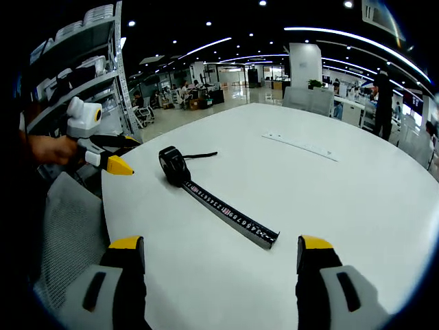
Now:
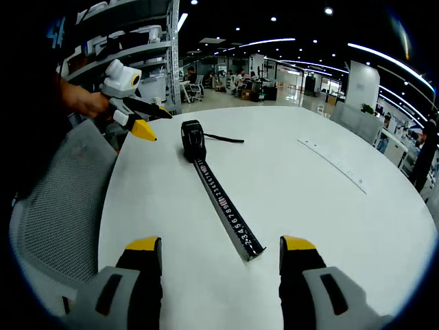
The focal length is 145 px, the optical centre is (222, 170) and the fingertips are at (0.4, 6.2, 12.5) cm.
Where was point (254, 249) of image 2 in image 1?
[270, 237]
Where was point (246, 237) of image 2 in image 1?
[260, 231]
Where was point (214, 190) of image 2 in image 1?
[214, 205]
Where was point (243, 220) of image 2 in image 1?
[250, 219]
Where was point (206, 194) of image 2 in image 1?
[209, 211]
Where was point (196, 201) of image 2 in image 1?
[202, 220]
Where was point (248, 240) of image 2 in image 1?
[262, 232]
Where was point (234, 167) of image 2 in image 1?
[220, 179]
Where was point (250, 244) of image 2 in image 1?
[266, 235]
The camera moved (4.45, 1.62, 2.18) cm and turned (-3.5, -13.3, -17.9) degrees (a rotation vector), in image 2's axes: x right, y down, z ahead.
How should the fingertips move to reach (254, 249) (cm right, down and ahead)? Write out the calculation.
In image 1: (270, 237)
Lens distortion: noticeable, but triangulation still works here
Without the rotation = (270, 237) rotated by (3.5, 13.3, 17.9) degrees = (284, 250)
Parallax in x = 284 - 254 = 30 px
Pixels from centre = 284 - 222 = 62 px
Depth = (focal length * move right - pixels from centre * move ahead) / parallax = (145 * 4.45 - 62 * 2.18) / 30 = (645.25 - 135.16) / 30 = 510.09 / 30 = 17.0 cm
Right of the camera ~ 4.3 cm
Down from the camera ~ 10.6 cm
From the fingertips = (right, down, depth) - fingertips = (4.3, 10.6, 17.0) - (0.4, 6.2, 12.5) = (3.9, 4.4, 4.5) cm
Would the fingertips close on that exact spot? no
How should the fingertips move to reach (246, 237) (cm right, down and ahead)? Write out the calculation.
In image 1: (260, 231)
Lens distortion: small
Without the rotation = (260, 231) rotated by (3.5, 13.3, 17.9) degrees = (276, 239)
Parallax in x = 276 - 246 = 30 px
Pixels from centre = 276 - 222 = 54 px
Depth = (focal length * move right - pixels from centre * move ahead) / parallax = (145 * 4.45 - 54 * 2.18) / 30 = (645.25 - 117.72) / 30 = 527.53 / 30 = 17.6 cm
Right of the camera ~ 3.2 cm
Down from the camera ~ 8.9 cm
From the fingertips = (right, down, depth) - fingertips = (3.2, 8.9, 17.6) - (0.4, 6.2, 12.5) = (2.8, 2.7, 5.1) cm
Would the fingertips close on that exact spot? no
